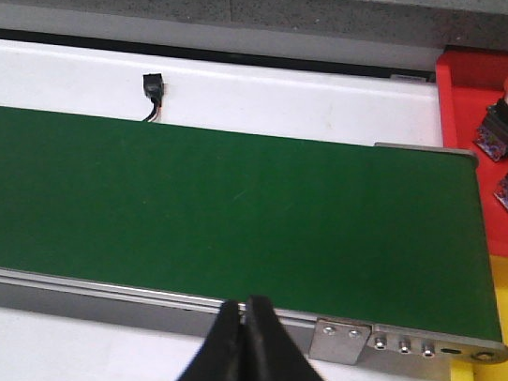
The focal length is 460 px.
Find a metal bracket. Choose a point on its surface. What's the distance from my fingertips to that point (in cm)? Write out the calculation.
Where the fingertips would meet: pixel (254, 335), depth ~ 11.7 cm
Metal bracket: pixel (337, 342), depth ~ 30.1 cm
Ahead = object depth - fingertip depth = 30.1 - 11.7 = 18.4 cm
Right of the fingertips ~ 5.9 cm
Down from the fingertips ~ 5.5 cm
Total distance = sqrt(ahead**2 + right**2 + down**2) = sqrt(18.4**2 + 5.9**2 + 5.5**2) = 20.1 cm
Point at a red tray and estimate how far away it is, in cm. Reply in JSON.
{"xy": [471, 78], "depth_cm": 49.1}
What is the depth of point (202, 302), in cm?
29.6
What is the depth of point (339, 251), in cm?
31.1
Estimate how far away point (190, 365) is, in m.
0.083
